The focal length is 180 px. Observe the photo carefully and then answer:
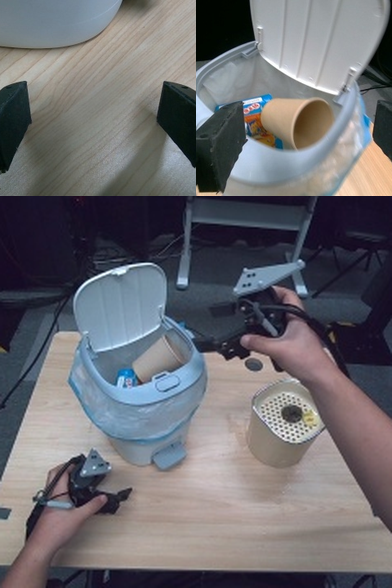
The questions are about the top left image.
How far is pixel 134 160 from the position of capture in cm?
9.4

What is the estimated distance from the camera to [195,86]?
0.118 metres

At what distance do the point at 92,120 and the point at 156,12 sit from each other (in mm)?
103

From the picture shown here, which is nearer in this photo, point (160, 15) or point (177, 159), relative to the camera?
point (177, 159)

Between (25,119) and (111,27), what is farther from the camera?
(111,27)

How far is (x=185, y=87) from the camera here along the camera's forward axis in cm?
8.5

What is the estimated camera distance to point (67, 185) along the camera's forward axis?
0.280 feet

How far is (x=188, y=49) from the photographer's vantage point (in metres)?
0.130

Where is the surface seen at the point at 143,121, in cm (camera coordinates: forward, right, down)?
(10.4, 2.6, 1.3)

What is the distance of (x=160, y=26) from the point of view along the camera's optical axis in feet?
0.451

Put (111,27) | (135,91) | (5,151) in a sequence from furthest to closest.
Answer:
(111,27), (135,91), (5,151)

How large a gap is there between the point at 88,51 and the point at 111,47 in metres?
0.016

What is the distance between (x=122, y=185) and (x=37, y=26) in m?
0.097

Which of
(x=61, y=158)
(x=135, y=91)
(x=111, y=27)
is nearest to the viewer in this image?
(x=61, y=158)

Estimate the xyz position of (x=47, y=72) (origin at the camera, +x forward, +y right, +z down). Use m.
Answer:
(0.111, -0.032, -0.017)

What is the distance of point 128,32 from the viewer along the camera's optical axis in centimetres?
13.2

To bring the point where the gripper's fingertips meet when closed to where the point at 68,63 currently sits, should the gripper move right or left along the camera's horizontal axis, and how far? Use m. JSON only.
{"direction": "left", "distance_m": 0.020}

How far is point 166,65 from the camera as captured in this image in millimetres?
122

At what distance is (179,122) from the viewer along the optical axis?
79 mm

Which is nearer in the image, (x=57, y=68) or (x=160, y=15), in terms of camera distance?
(x=57, y=68)

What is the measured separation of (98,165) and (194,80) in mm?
82

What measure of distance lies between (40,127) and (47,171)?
2.3 cm

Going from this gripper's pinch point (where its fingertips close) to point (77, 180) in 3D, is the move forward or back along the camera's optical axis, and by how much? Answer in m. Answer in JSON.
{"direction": "back", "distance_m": 0.026}

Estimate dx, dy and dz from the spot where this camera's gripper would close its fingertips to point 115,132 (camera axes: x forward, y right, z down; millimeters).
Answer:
(-13, 9, 12)

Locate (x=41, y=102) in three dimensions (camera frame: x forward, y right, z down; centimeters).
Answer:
(10.2, -3.4, 0.3)

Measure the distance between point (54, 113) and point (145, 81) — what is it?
0.199ft

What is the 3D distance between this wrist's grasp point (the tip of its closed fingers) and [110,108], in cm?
1.1
